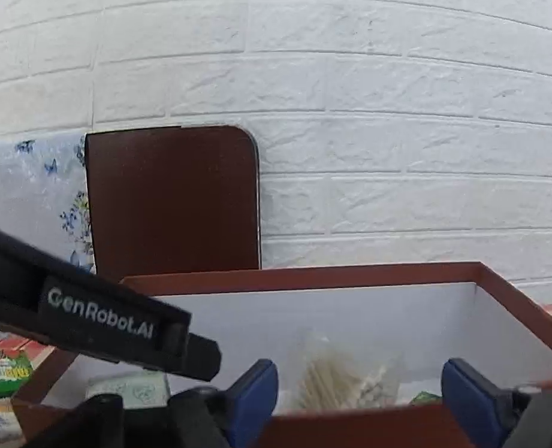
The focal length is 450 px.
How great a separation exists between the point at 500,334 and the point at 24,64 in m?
0.59

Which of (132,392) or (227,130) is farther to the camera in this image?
(227,130)

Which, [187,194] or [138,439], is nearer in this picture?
[138,439]

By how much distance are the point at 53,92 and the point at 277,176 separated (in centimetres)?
30.3

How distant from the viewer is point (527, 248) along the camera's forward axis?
51.9 centimetres

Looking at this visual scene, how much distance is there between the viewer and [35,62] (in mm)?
481

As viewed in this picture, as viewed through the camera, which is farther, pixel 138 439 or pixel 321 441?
pixel 321 441

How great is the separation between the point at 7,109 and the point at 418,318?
0.54 m

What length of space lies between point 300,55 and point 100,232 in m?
0.30

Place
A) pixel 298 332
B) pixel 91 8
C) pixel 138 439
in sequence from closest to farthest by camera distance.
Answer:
pixel 138 439 → pixel 298 332 → pixel 91 8

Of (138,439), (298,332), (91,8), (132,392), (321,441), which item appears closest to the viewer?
(138,439)

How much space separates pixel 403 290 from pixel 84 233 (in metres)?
0.36

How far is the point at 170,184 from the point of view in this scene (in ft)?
1.58

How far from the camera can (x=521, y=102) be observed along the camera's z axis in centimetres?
49.5

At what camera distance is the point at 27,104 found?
19.19 inches

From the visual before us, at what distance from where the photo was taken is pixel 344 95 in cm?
49.4

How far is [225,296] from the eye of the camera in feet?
1.05

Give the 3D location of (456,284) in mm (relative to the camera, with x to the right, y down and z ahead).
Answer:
(133, 44, 309)

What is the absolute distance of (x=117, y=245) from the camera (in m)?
0.49

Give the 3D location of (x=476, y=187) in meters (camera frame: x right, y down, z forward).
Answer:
(0.243, -0.049, 0.509)

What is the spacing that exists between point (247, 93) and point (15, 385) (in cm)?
37.9

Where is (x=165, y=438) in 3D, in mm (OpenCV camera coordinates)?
(-25, 44, 84)

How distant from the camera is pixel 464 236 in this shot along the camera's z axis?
0.52 m
